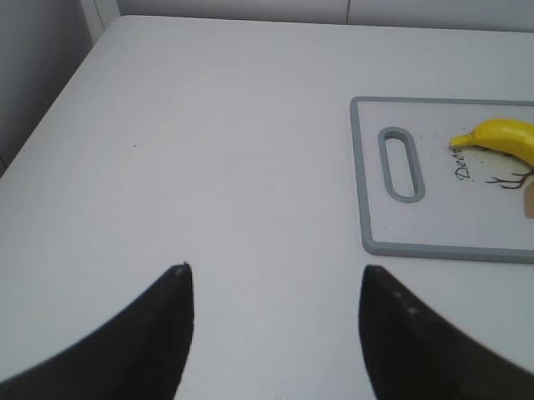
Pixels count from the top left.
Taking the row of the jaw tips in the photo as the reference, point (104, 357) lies below it.
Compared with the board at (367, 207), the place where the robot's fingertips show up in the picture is lower.
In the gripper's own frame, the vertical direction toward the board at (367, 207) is down.
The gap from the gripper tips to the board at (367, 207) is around 0.303m.
